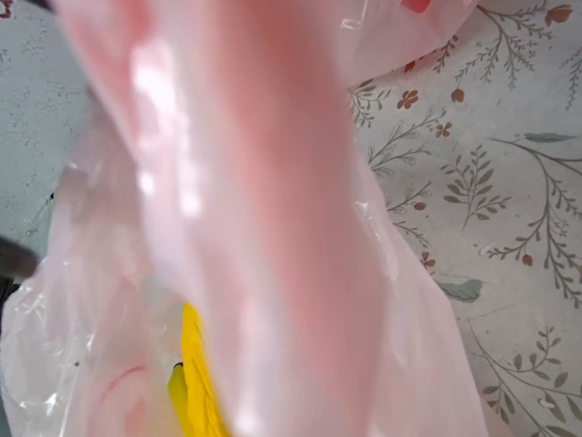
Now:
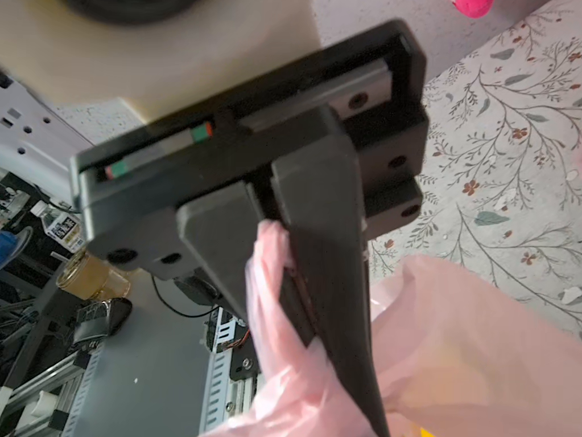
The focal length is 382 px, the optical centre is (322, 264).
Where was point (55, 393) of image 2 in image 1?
out of view
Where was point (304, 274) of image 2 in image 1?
moved
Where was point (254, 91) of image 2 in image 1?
out of view
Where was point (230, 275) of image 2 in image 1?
moved
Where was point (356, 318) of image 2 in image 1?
moved
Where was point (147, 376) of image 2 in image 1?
out of view
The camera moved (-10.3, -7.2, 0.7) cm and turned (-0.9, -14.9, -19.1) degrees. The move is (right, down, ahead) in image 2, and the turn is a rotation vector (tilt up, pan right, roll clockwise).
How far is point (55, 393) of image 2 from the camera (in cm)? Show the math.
Match in image 1: out of view, so can't triangulate
Depth by eye ≈ 79.0 cm
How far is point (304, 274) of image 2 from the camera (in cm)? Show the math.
Match in image 1: it moved, so can't triangulate
Depth by eye ≈ 9.1 cm
